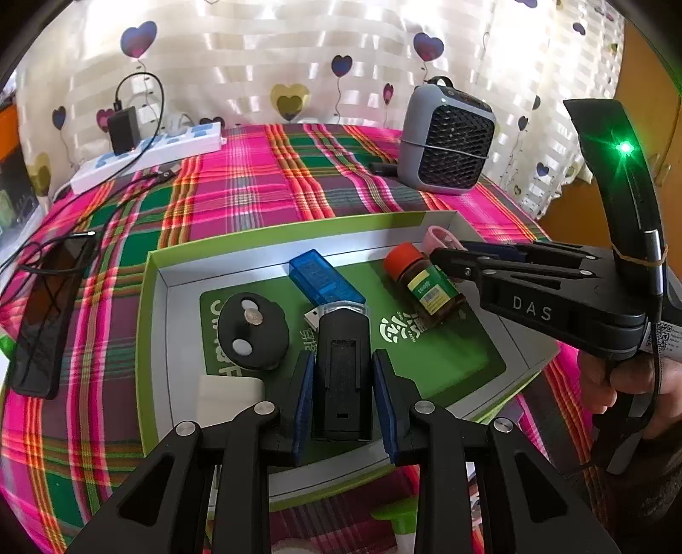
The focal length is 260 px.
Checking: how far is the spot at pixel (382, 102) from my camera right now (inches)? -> 16.3 inches.
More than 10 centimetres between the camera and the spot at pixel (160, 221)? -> Yep.
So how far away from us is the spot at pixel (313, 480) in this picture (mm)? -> 102 millimetres.
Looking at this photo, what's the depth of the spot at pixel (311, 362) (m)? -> 0.108 metres.
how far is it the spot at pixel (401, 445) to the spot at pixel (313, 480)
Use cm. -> 6.8 centimetres.
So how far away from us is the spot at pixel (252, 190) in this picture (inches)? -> 9.4 inches.
